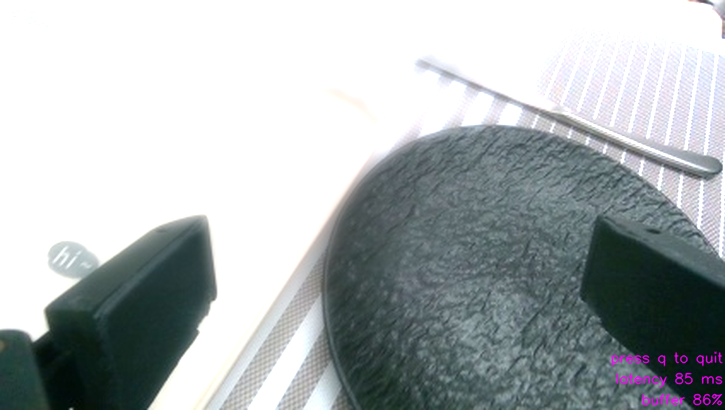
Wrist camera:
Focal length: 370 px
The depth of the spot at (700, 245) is 19.9 cm.
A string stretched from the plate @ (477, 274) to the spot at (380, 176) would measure 7.6 cm.
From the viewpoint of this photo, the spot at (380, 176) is 21.6 cm away.
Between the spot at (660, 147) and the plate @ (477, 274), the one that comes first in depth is the plate @ (477, 274).
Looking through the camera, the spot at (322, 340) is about 19.0 cm away.
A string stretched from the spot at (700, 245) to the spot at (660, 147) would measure 8.9 cm.
